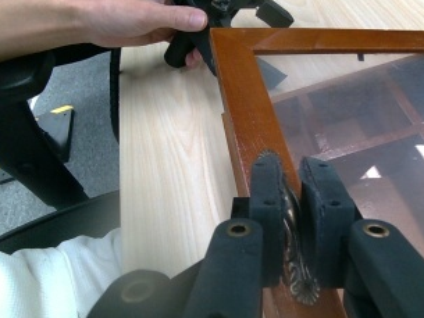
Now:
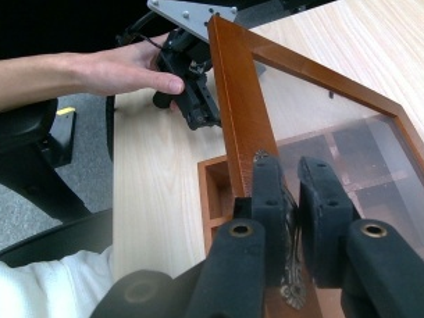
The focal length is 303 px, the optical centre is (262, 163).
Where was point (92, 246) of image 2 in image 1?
[94, 229]
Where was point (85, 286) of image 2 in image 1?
[86, 272]
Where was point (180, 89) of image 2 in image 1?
[202, 24]
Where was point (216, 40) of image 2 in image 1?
moved
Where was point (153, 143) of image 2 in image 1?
[166, 104]
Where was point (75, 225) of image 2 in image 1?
[75, 210]
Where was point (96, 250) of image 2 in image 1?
[99, 234]
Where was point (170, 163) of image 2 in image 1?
[186, 123]
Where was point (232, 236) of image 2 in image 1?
on the gripper
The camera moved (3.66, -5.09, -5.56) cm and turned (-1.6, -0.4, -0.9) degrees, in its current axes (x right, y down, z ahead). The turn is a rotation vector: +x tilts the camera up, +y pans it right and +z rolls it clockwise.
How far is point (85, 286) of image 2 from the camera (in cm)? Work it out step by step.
Same point in image 1: (86, 272)
Lens distortion: small
With the camera's turn undone = (86, 272) rotated by (1.6, 0.4, 0.9) degrees = (89, 259)
Parallax in y = 259 - 286 = -27 px
Pixels from centre = 259 - 163 = 96 px
Depth = (focal length * move down - pixels from centre * move ahead) / parallax = (303 * (-5.09) - 96 * (-5.56)) / (-27) = (-1542.27 - (-533.76)) / (-27) = -1008.51 / (-27) = 37.4 cm
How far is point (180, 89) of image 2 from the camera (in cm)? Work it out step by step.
Same point in image 1: (202, 24)
Lens distortion: small
With the camera's turn undone = (202, 24) rotated by (1.6, 0.4, 0.9) degrees = (206, 13)
Parallax in y = 13 - 89 = -76 px
Pixels from centre = 13 - 163 = -150 px
Depth = (focal length * move down - pixels from centre * move ahead) / parallax = (303 * (-5.09) - (-150) * (-5.56)) / (-76) = (-1542.27 - 834) / (-76) = -2376.27 / (-76) = 31.3 cm
